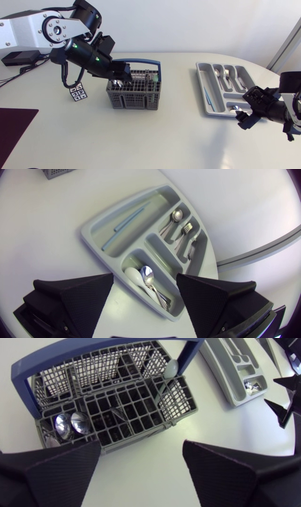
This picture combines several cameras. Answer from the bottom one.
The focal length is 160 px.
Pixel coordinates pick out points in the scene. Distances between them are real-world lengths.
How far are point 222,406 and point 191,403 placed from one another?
8.95 inches

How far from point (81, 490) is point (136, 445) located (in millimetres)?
230

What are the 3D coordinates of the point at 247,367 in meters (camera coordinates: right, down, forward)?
(0.366, -0.194, 0.481)

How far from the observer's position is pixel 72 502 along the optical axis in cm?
6.9

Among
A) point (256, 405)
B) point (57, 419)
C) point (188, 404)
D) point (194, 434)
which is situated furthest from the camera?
point (256, 405)

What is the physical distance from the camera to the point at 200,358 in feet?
1.460

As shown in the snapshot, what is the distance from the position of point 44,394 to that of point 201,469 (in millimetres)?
201

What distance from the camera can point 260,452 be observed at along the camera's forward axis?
0.416 meters

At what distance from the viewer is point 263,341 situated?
3.045 feet

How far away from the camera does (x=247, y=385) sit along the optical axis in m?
0.465

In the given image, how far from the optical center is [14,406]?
24.6 cm

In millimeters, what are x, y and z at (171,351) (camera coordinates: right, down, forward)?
(63, -202, 417)

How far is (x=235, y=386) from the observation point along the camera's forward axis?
444 mm

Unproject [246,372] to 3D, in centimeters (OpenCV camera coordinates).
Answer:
(36.8, -17.7, 49.4)

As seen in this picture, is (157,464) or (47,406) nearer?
(47,406)

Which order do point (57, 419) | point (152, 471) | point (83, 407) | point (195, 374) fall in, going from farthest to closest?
point (195, 374) → point (152, 471) → point (83, 407) → point (57, 419)

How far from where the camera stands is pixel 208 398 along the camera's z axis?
1.328 feet

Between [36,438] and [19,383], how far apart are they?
0.664 feet

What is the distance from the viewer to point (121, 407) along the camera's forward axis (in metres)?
0.195

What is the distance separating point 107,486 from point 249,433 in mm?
421

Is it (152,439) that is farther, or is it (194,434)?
(194,434)

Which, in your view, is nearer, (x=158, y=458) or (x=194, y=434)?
(x=158, y=458)

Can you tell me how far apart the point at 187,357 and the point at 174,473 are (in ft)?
0.749
